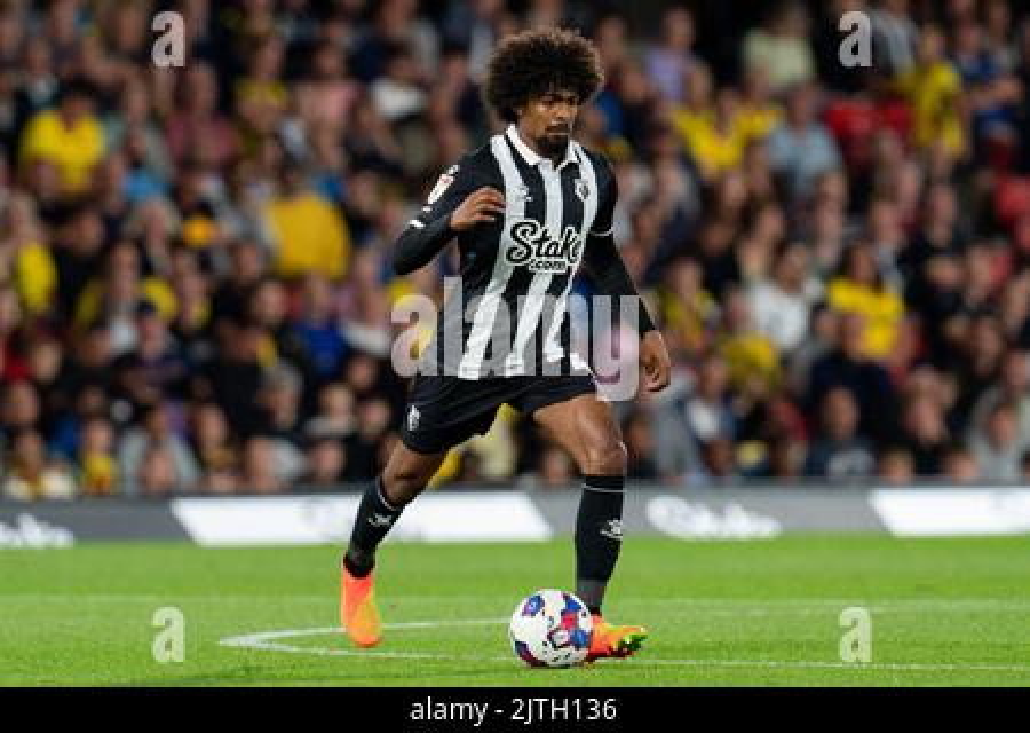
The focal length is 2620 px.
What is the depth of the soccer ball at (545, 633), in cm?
992.2
